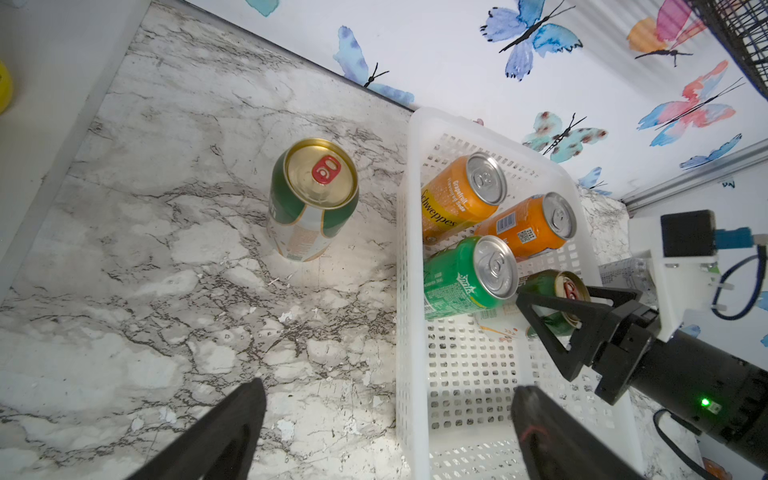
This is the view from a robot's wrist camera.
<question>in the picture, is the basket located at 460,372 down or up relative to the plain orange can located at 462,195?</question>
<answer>down</answer>
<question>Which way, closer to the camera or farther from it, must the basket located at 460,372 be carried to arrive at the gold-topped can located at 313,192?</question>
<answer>closer</answer>
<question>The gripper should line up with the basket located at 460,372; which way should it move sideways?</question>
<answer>right</answer>
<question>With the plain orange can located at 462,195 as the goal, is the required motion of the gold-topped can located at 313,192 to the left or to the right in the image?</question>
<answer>right</answer>
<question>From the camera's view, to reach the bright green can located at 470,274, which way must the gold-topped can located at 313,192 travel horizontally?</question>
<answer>right</answer>
